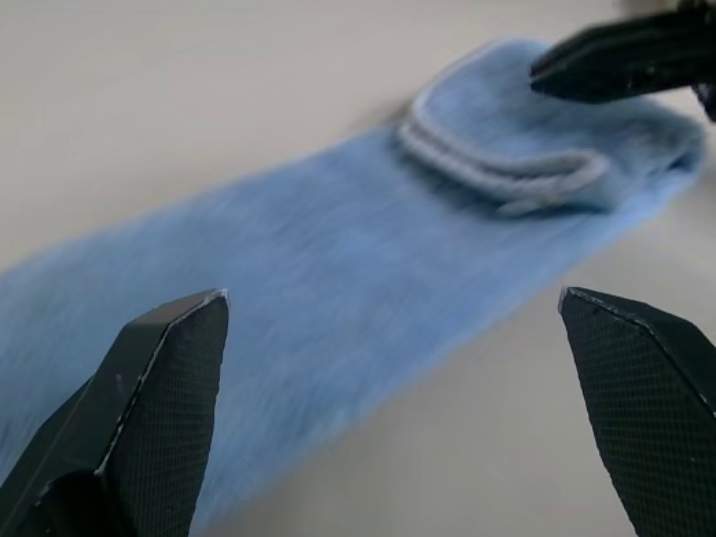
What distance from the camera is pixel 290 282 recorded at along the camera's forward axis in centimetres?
18.2

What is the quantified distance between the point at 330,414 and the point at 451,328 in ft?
0.169

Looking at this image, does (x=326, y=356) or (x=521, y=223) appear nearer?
(x=326, y=356)

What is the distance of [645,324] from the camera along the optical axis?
3.11 inches

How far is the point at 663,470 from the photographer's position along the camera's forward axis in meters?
0.073

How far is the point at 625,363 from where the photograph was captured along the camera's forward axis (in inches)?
3.26

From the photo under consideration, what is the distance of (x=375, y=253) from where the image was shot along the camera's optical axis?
7.80 inches

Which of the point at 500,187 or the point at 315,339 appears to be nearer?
the point at 315,339

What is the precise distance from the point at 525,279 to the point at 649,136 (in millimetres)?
99

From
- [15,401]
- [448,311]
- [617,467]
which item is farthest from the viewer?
[448,311]

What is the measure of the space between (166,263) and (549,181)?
0.495 ft

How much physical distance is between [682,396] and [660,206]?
200 mm

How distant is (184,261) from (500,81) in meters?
0.188

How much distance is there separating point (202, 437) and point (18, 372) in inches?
3.48

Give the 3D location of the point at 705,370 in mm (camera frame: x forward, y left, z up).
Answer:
(70, -45, -13)

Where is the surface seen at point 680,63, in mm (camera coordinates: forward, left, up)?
(225, -135, 86)

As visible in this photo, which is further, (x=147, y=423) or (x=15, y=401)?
(x=15, y=401)

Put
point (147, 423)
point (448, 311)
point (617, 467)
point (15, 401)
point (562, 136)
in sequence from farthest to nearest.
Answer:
1. point (562, 136)
2. point (448, 311)
3. point (15, 401)
4. point (617, 467)
5. point (147, 423)

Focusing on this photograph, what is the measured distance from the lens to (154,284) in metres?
0.172

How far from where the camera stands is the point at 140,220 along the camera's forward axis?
0.194 m

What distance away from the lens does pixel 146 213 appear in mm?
199

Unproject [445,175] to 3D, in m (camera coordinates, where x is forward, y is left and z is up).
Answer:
(0.238, -0.038, 0.041)

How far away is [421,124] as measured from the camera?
9.97 inches
